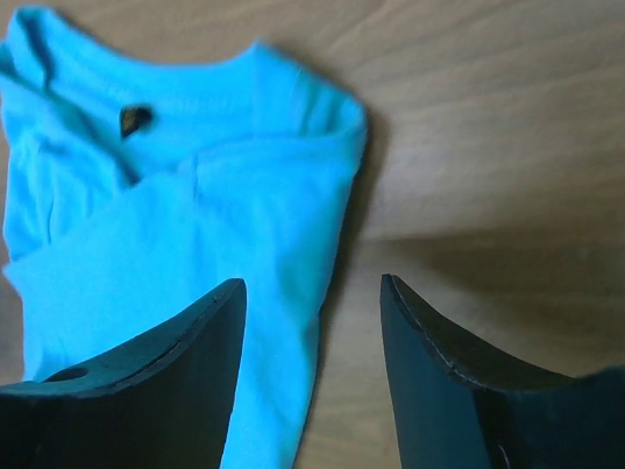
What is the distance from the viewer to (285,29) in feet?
0.582

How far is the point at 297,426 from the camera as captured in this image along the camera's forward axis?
0.206m

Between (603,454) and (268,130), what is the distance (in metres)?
0.161

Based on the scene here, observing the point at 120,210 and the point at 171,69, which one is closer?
the point at 171,69

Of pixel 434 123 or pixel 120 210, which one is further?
pixel 120 210

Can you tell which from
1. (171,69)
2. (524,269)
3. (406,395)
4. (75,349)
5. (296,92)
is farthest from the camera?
(75,349)

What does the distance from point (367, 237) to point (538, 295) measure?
0.063 m

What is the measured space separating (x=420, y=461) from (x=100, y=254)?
8.40 inches

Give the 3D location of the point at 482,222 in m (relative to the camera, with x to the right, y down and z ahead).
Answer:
(0.056, -0.004, 0.150)

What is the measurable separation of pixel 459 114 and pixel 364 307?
81mm

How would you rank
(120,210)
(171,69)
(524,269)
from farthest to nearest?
(120,210) > (171,69) > (524,269)

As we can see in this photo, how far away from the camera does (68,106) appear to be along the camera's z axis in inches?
10.00

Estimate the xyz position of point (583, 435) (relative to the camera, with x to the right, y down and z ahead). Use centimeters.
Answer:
(2.2, 1.6, 3.6)

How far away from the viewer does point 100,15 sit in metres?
0.236

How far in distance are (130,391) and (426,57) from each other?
13.3 cm

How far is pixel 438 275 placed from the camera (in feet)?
0.533

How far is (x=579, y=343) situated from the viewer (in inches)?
5.54

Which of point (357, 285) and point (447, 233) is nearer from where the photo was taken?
point (447, 233)

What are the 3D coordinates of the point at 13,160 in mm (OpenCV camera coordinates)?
(-191, -48, 296)

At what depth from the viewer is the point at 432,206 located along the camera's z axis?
15.9cm

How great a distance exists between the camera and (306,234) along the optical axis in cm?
17.3

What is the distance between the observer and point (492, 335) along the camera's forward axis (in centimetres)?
15.6

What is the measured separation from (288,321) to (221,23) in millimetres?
128
